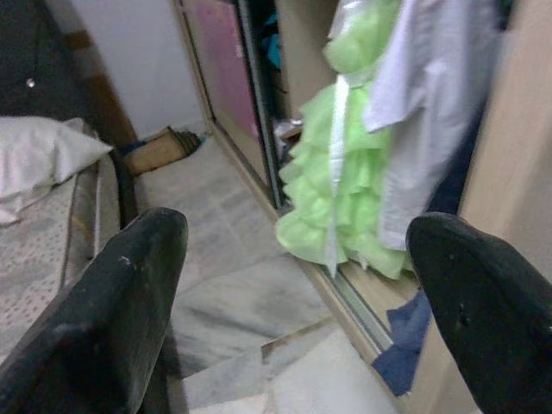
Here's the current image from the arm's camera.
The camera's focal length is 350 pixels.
From the surface at (304, 226) to the surface at (306, 197) it is 0.075 m.
The camera depth at the surface at (306, 197) is 0.833 m.
distance from the surface at (240, 262) to the surface at (296, 231) is roughly 0.328 m
